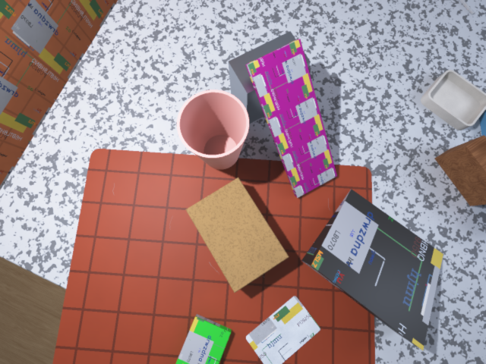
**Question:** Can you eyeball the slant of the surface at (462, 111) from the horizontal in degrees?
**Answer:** 0°

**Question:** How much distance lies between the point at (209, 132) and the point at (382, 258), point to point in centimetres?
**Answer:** 28.7 cm

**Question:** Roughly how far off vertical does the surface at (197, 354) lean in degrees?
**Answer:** 90°

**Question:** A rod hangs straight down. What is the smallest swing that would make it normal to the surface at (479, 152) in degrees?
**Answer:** 0°

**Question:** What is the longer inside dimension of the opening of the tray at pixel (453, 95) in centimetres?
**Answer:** 7.3 cm

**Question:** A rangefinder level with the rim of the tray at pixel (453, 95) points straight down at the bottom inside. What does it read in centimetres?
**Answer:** 1.5 cm

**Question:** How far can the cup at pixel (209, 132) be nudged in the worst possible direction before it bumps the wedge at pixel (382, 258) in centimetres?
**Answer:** 15.4 cm

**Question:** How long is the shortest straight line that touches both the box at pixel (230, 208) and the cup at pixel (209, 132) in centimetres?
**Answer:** 2.3 cm

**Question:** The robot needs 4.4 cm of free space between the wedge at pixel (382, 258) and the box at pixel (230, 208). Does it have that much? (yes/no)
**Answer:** no

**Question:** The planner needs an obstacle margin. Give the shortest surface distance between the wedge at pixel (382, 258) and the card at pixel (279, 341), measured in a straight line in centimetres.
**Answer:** 4.3 cm

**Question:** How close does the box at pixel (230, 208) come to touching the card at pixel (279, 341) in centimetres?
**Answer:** 5.4 cm

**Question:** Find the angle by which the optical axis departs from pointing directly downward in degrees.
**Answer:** 10°

